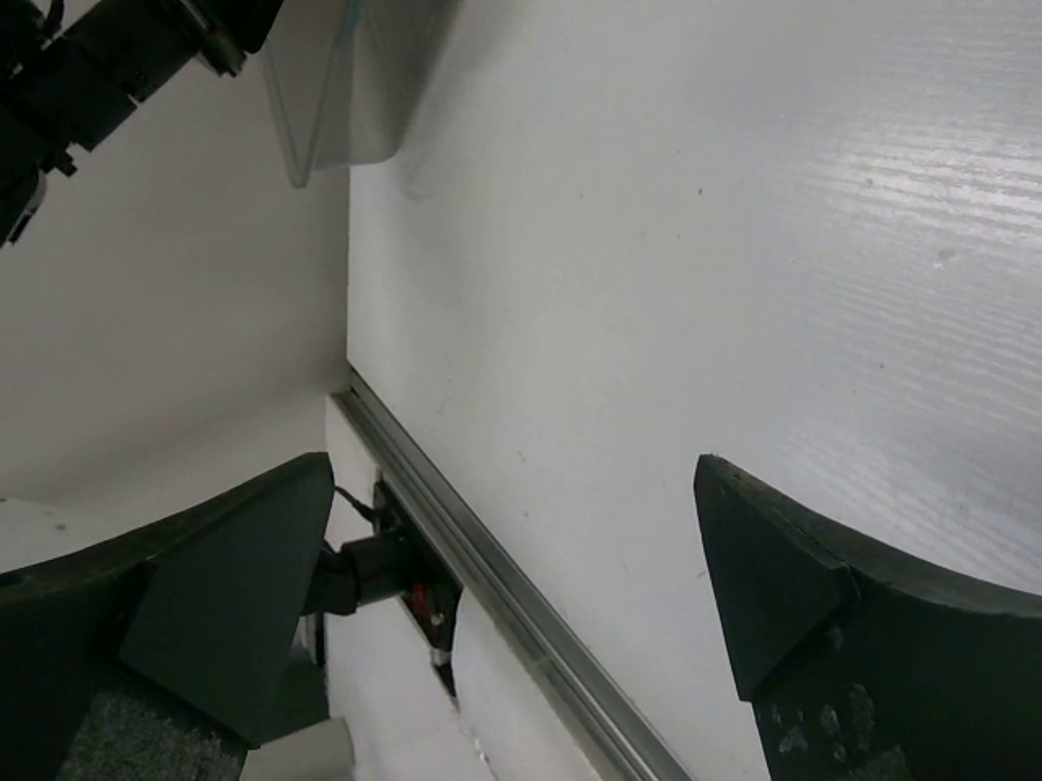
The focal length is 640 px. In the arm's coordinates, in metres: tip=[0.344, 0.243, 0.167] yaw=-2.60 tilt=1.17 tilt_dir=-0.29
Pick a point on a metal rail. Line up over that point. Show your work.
Metal rail: at (609, 728)
Where the gripper would land: (875, 412)
Error right in the picture ≈ -0.163 m
Error up in the picture ≈ -0.226 m
Picture right, in the arm's axes = (cos(yaw), sin(yaw)) = (cos(-2.60), sin(-2.60)) = (-0.857, -0.516)
Picture up, in the arm's axes = (-sin(yaw), cos(yaw)) = (0.516, -0.857)
Move = error right · picture right + error up · picture up = -0.163 · (-0.857, -0.516) + (-0.226) · (0.516, -0.857) = (0.023, 0.278) m
Target = tip + move = (0.344, 0.243) + (0.023, 0.278) = (0.367, 0.521) m
Distance to move = √(0.023² + 0.278²) = 0.279 m
Lined up before the move (within 0.02 m)? 0.279 ≥ 0.02, so no
